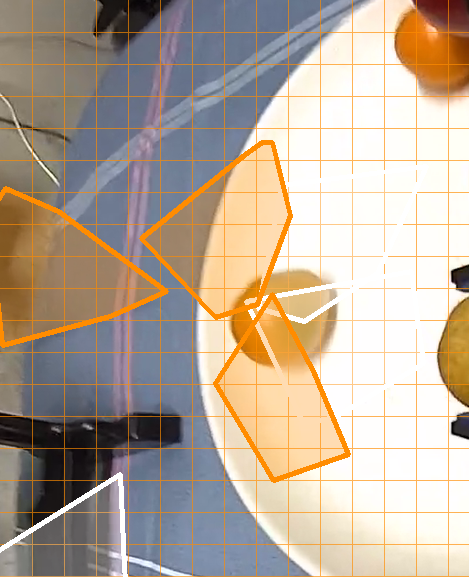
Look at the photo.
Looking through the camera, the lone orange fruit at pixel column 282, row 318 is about 8.2 inches away.
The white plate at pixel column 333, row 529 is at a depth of 6.5 inches.
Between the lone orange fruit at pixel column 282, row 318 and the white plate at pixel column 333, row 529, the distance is 3.2 inches.
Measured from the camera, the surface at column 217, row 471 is 10.4 inches away.
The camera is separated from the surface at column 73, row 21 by 47.0 inches.
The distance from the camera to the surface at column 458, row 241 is 7.2 inches.
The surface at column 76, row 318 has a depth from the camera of 17.1 inches.
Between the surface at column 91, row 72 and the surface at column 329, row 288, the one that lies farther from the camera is the surface at column 91, row 72.
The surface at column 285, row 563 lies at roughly 8.3 inches from the camera.
